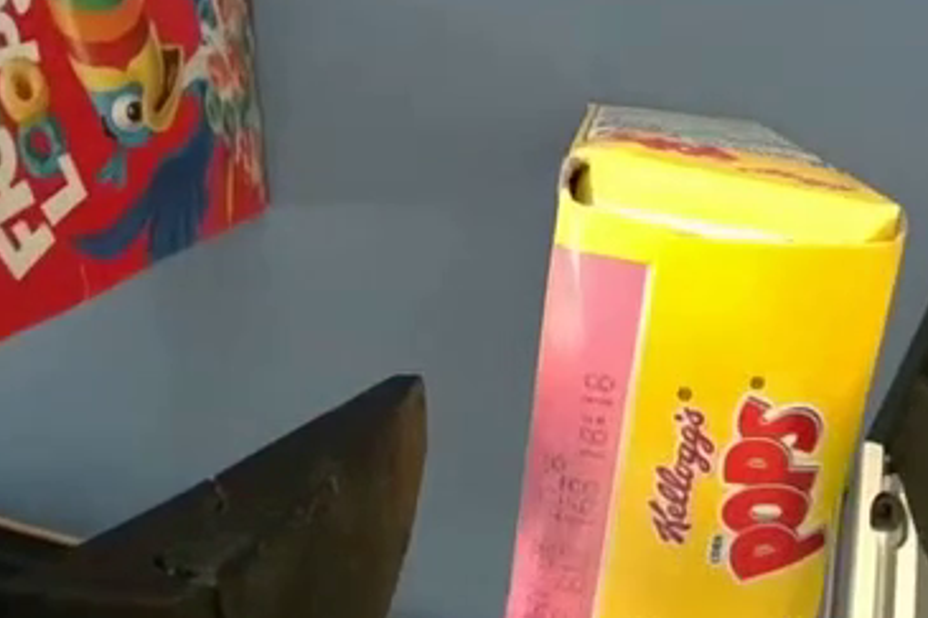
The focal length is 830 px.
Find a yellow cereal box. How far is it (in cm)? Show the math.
Pixel: (728, 245)
Edge pixels: (537, 390), (857, 430)
Apparent span = √((857 − 537)² + (430 − 390)²) = 322 px
Real span ≈ 3.8 cm
Distance = focal length × real span ÷ apparent span = 830 × 3.8 ÷ 322 = 9.8 cm
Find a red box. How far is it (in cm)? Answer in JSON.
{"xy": [16, 133], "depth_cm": 11.6}
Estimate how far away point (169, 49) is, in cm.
16.0
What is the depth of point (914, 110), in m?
0.211
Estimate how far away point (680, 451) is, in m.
0.097
